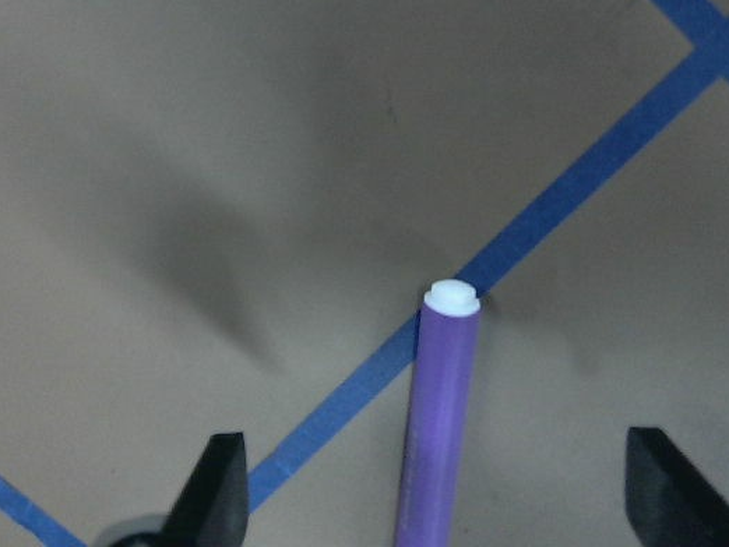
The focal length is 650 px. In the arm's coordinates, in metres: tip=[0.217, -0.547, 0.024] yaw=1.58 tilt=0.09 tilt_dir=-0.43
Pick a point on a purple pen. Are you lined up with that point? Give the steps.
Purple pen: at (451, 309)
Spot straight below the gripper: (430, 407)
Gap right in the picture ≈ 0.006 m
Gap up in the picture ≈ 0.029 m
Picture right, in the arm's axes = (cos(yaw), sin(yaw)) = (cos(1.58), sin(1.58)) = (-0.009, 1.000)
Picture up, in the arm's axes = (-sin(yaw), cos(yaw)) = (-1.000, -0.009)
Move = gap right * picture right + gap up * picture up = 0.006 * (-0.009, 1.000) + 0.029 * (-1.000, -0.009) = (-0.029, 0.006) m
Target = tip + move = (0.217, -0.547) + (-0.029, 0.006) = (0.188, -0.541) m
Length of the move = sqrt((-0.029)^2 + 0.006^2) = 0.030 m
Lined up (within 0.02 m)? 0.030 >= 0.02, so no
